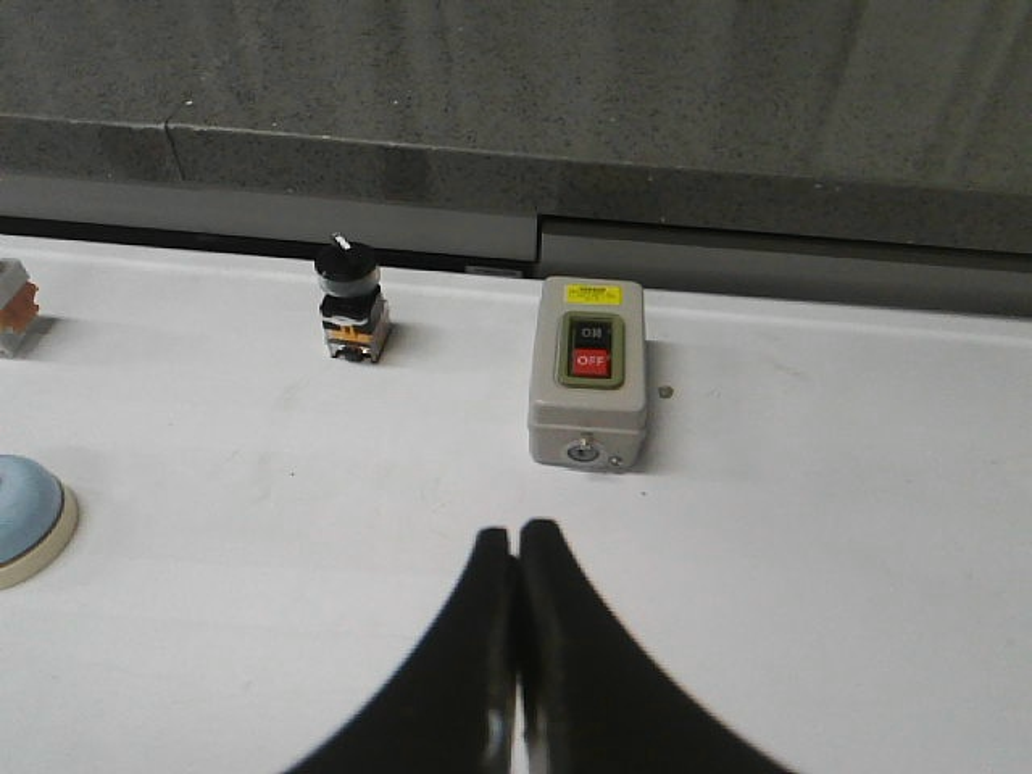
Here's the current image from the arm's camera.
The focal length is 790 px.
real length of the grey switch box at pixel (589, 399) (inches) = 4.2
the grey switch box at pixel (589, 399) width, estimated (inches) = 2.2
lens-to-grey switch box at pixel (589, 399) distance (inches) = 15.2
